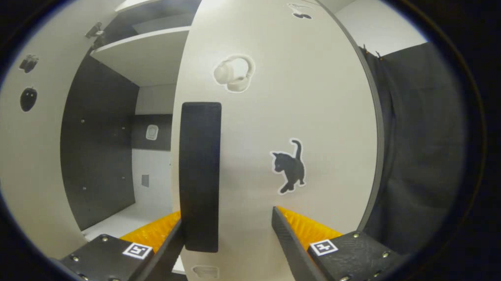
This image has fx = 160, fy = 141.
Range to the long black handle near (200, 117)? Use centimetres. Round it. Around 11 cm
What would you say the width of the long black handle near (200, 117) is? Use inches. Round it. Around 1 in
